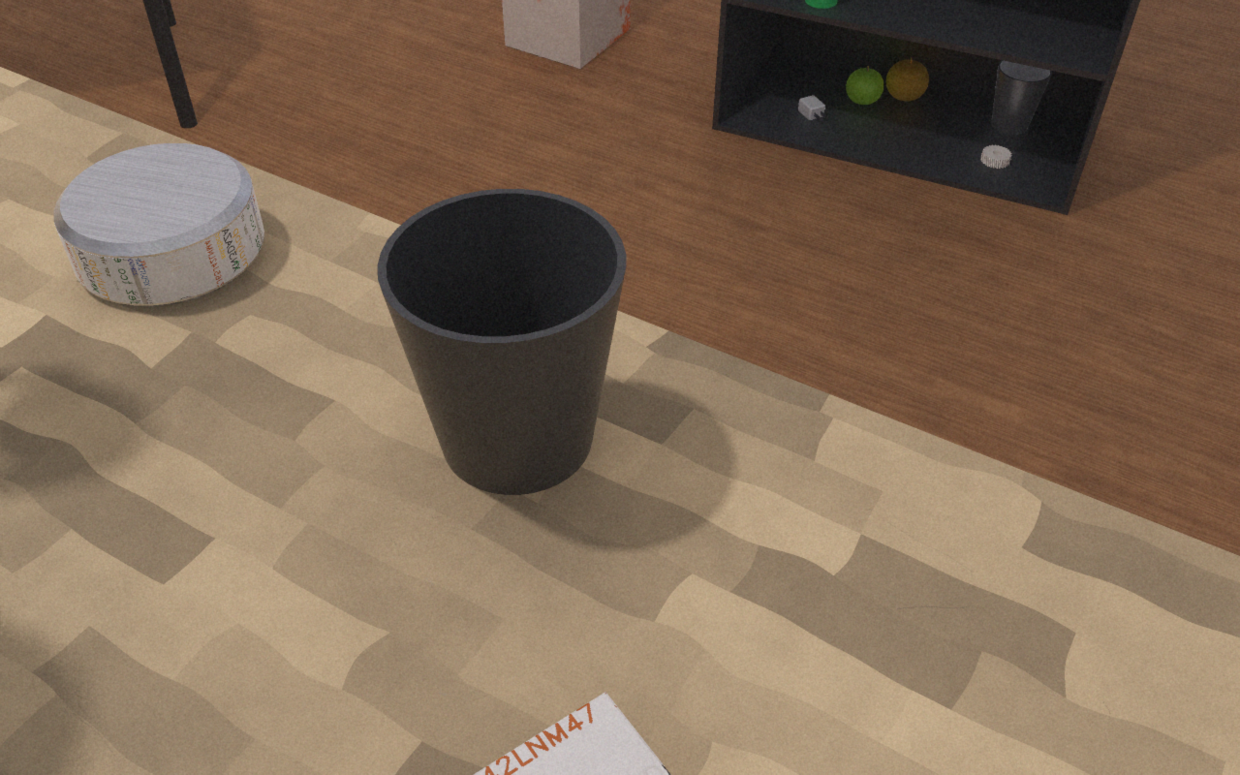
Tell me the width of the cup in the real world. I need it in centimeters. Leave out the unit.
7.5
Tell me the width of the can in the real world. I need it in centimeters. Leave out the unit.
8.2
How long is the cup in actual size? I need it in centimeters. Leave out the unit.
10.9
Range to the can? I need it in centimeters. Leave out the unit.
49.2
